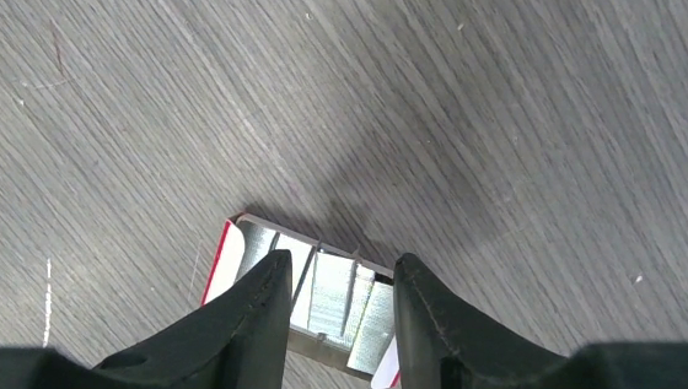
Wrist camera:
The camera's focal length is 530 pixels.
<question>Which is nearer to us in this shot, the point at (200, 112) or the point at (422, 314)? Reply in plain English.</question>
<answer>Comparing the point at (200, 112) and the point at (422, 314), the smaller distance from the camera belongs to the point at (422, 314).</answer>
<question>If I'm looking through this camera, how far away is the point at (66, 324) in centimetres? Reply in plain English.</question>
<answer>Looking through the camera, the point at (66, 324) is about 20.7 cm away.</answer>
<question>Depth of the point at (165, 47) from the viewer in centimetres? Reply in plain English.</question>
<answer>The photo places the point at (165, 47) at a depth of 16.1 cm.</answer>
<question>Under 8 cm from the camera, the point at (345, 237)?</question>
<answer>No</answer>
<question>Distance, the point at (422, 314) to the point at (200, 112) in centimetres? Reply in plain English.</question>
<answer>The segment joining the point at (422, 314) and the point at (200, 112) has a length of 10.2 cm.</answer>
